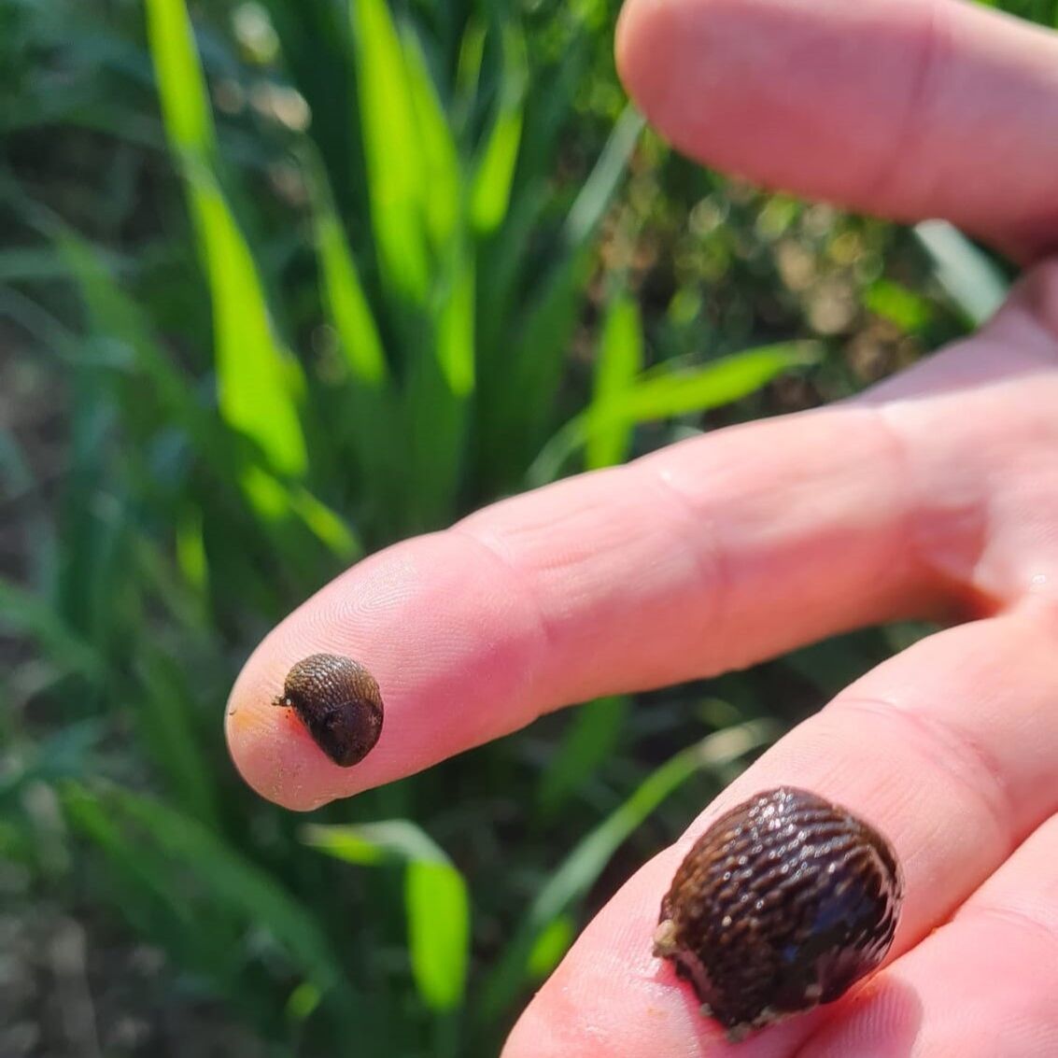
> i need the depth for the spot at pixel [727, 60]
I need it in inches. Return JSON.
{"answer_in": 14.9}
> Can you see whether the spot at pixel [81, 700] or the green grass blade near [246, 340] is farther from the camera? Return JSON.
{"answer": "spot at pixel [81, 700]"}
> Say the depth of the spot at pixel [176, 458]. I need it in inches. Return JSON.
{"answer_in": 15.6}
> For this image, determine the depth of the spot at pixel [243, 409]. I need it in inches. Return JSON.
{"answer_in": 14.1}
